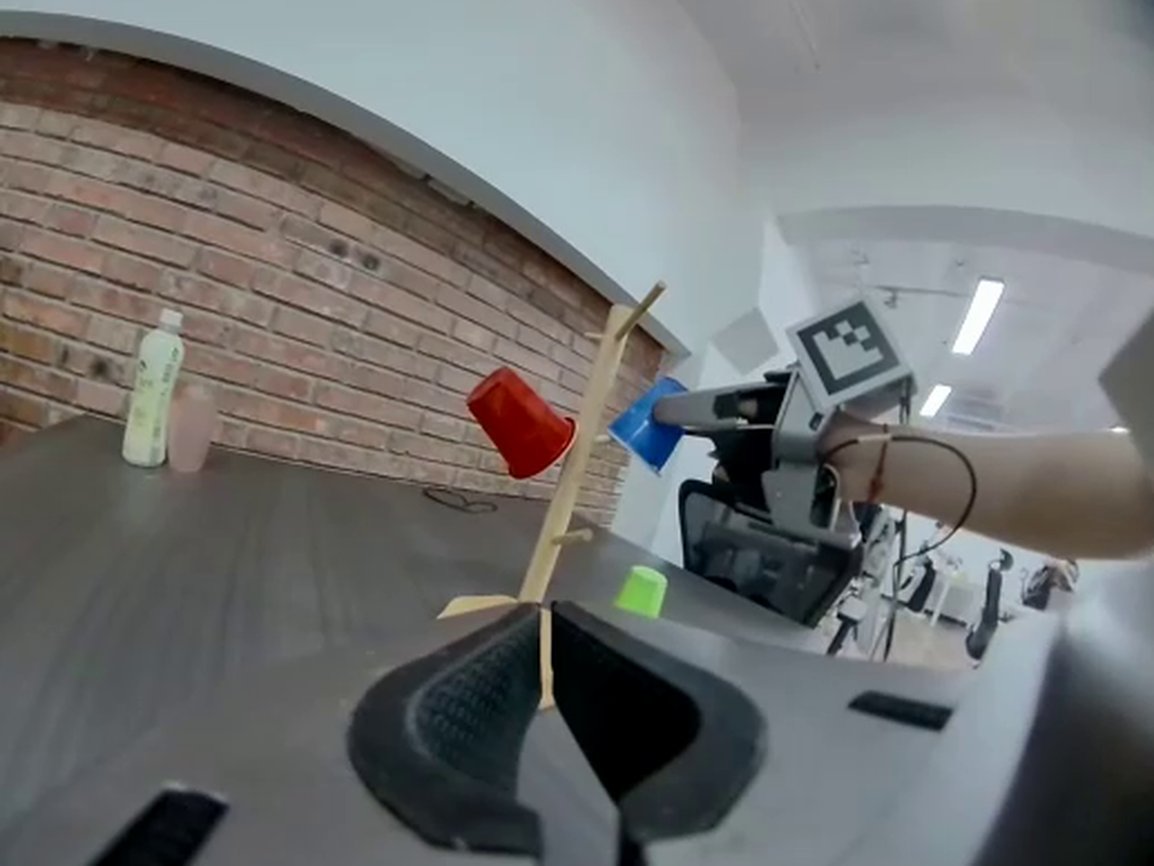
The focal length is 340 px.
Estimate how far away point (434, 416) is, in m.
0.784
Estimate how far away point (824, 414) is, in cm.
17.3
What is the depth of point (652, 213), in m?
0.930
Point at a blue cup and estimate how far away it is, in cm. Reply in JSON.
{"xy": [637, 431], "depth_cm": 28.6}
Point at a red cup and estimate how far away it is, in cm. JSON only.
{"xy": [527, 431], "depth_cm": 25.9}
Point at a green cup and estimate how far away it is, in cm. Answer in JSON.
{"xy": [641, 594], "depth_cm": 37.7}
